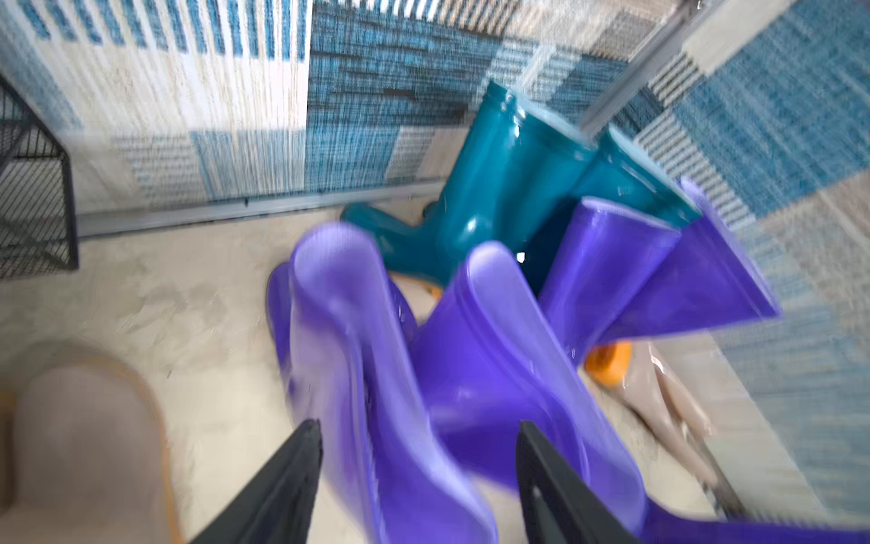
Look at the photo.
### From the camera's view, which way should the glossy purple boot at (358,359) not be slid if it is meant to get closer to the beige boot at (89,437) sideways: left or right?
right

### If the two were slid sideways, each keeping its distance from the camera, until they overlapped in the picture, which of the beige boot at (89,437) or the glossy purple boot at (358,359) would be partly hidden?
the beige boot

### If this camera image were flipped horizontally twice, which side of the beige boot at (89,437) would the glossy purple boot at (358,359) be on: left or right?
right

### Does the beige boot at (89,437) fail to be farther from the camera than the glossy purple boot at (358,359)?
no

